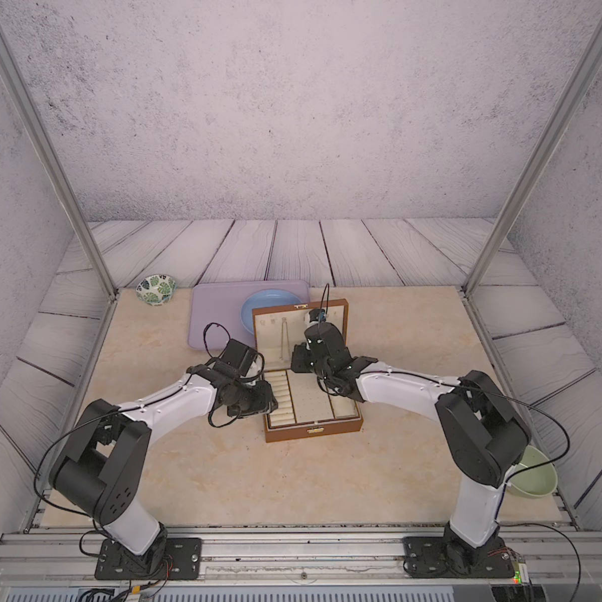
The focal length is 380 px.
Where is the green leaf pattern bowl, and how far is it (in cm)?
(158, 289), 121.9 cm
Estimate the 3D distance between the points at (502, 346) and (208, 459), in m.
0.890
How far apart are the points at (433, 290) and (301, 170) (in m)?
0.606
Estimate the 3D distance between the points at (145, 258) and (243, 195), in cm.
38.3
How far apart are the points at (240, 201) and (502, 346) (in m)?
0.865
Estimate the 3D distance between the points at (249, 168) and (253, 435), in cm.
66.7
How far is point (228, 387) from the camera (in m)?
0.676
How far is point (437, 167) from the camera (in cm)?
96.5
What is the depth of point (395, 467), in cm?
86.7
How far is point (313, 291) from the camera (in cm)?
126.6
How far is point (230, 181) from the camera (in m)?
0.996
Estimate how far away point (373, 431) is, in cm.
92.3
